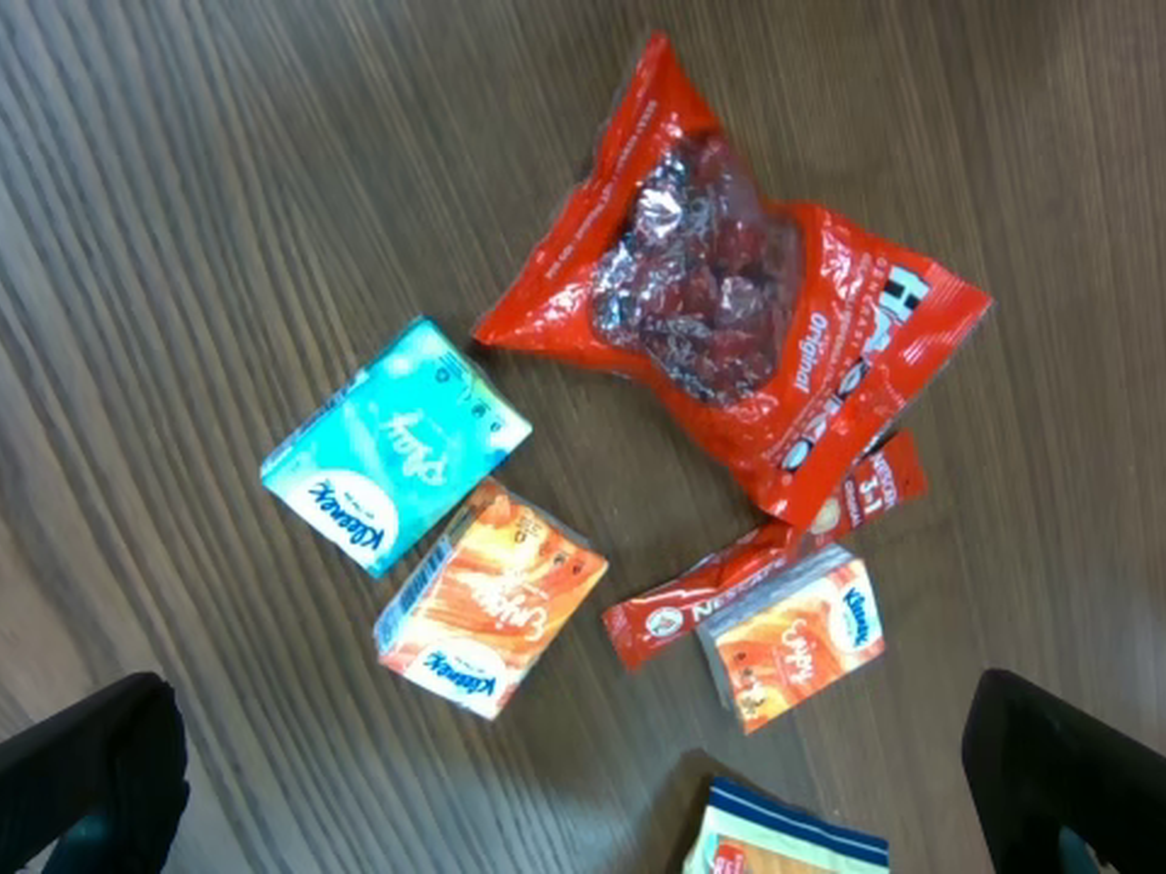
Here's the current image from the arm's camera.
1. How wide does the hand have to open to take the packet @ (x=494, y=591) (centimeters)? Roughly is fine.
7cm.
